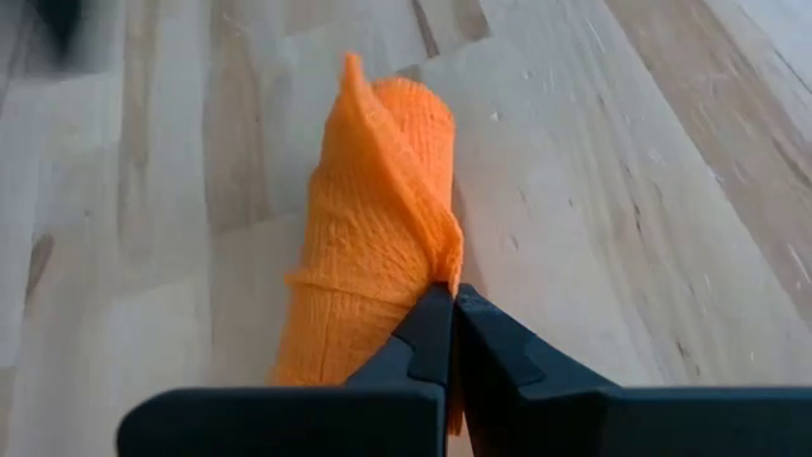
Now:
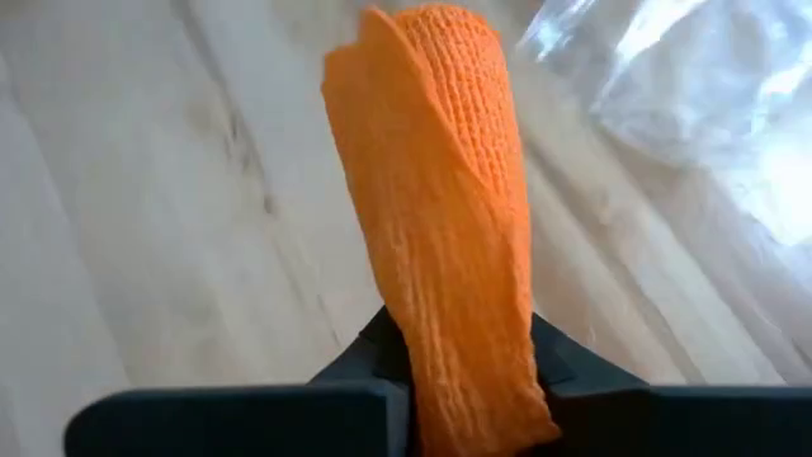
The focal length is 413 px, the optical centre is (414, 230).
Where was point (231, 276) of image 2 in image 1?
out of view
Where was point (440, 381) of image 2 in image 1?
moved
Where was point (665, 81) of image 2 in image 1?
out of view
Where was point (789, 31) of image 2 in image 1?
out of view
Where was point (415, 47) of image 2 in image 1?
moved
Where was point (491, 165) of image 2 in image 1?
moved
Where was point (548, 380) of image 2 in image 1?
on the gripper
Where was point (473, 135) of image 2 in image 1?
moved
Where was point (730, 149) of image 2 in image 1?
out of view
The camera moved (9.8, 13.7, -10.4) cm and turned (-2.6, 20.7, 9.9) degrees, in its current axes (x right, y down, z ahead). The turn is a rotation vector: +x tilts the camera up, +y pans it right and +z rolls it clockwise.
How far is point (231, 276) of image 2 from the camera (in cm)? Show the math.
In image 1: out of view, so can't triangulate
Depth by eye ≈ 19.5 cm
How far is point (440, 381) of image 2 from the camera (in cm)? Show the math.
In image 1: it moved, so can't triangulate
Depth by eye ≈ 6.4 cm
